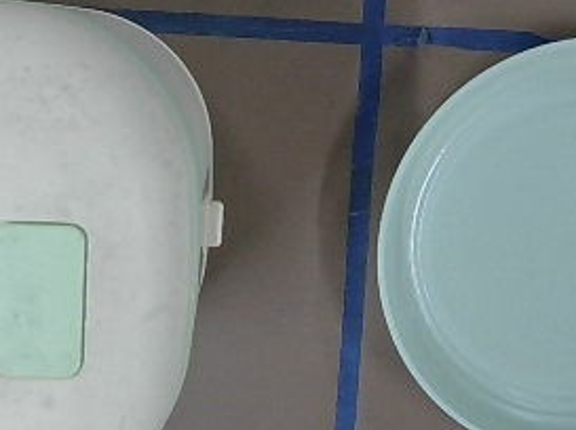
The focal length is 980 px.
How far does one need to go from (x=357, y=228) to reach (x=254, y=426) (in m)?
0.11

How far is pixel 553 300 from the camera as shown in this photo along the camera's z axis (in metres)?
0.46

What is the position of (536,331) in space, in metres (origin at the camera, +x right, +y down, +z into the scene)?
(0.118, 0.056, 0.462)

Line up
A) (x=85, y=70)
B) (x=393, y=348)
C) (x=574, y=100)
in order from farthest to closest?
(x=393, y=348)
(x=574, y=100)
(x=85, y=70)

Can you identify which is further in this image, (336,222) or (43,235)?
(336,222)

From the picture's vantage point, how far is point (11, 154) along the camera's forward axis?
0.27 meters

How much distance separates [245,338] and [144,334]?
0.19 m

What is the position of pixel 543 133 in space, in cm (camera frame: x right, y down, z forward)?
(11.7, -3.7, 44.0)

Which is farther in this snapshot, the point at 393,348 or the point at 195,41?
the point at 393,348

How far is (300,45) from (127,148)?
7.15 inches

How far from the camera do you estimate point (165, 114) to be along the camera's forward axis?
28.8 cm

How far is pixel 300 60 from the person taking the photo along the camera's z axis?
44.3 cm

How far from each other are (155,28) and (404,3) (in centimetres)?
11.4

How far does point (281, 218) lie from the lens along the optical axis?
1.510 ft

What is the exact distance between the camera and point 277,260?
465mm

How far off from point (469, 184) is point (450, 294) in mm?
52

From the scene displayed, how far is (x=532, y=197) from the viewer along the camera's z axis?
17.59 inches

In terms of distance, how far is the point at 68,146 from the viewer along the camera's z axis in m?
0.27

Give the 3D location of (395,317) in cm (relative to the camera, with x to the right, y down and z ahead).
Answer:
(4.9, 4.6, 44.7)

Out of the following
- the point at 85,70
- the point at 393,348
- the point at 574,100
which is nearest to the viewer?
the point at 85,70

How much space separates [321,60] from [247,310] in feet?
0.41

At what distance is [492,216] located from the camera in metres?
0.45

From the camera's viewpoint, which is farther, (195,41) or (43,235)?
(195,41)
